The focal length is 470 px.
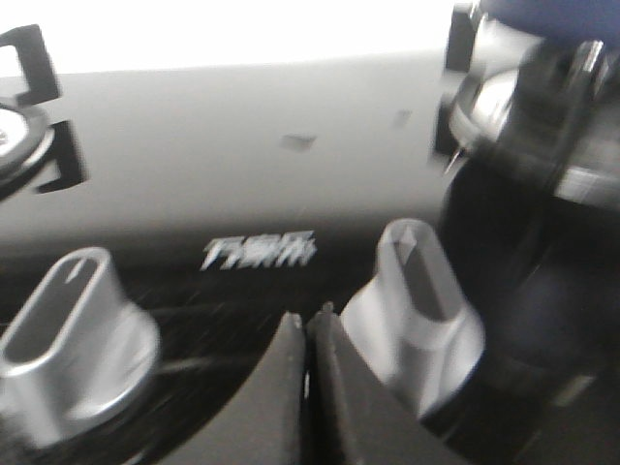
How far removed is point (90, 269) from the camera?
137mm

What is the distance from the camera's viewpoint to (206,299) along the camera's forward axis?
0.18 metres

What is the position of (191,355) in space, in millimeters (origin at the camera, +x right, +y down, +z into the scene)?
(-40, 48, 159)

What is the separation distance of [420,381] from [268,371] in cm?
6.5

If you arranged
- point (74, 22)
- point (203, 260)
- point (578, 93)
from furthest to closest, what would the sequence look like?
point (74, 22) → point (578, 93) → point (203, 260)

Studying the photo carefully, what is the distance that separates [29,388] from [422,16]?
1.710ft

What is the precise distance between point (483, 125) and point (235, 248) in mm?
170

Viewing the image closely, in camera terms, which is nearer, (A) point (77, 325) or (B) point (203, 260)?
(A) point (77, 325)

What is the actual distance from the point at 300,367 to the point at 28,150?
0.844 ft

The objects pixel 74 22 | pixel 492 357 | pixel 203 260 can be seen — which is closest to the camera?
pixel 492 357

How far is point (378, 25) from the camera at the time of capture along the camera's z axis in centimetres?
52.4

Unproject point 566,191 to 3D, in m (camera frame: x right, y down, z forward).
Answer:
(0.127, -0.010, 0.238)

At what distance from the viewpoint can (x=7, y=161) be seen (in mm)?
261

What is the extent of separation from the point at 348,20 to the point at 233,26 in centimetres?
12.3

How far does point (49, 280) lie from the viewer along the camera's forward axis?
0.434 feet

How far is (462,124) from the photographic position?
295mm

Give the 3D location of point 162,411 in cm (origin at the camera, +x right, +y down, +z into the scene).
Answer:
(-4.4, 5.9, 14.2)

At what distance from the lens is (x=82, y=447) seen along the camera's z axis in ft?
0.43

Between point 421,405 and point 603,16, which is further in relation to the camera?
point 603,16

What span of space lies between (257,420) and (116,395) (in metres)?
0.08

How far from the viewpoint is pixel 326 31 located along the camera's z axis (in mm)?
522

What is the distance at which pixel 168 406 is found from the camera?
0.14 metres

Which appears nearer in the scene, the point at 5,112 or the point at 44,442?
the point at 44,442
